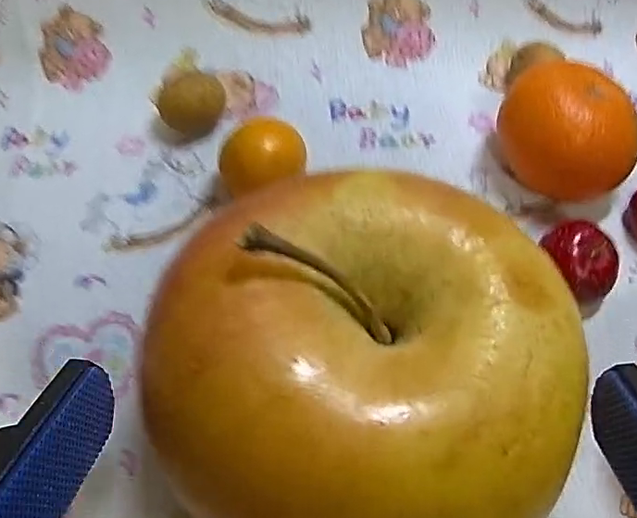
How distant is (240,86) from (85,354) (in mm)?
115

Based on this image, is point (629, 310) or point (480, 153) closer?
point (629, 310)

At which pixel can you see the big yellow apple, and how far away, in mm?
(366, 385), 82 mm

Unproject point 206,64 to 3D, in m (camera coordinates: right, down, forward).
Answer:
(-0.044, -0.075, 0.209)

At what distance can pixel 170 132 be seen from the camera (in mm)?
200

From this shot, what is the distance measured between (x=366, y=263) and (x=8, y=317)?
0.418 ft

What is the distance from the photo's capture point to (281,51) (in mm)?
211

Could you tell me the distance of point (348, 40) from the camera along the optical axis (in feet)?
0.696

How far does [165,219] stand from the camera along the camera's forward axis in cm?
18.2

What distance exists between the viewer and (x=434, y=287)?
9.3cm

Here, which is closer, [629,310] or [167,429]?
[167,429]

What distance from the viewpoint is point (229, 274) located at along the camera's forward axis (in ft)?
0.290

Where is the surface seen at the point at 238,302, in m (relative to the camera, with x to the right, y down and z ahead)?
(-0.012, 0.007, 0.086)

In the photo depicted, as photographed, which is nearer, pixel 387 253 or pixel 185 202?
pixel 387 253

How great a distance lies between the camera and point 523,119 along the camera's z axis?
165mm

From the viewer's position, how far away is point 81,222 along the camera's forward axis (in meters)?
0.181

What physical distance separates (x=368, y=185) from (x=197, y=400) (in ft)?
0.158
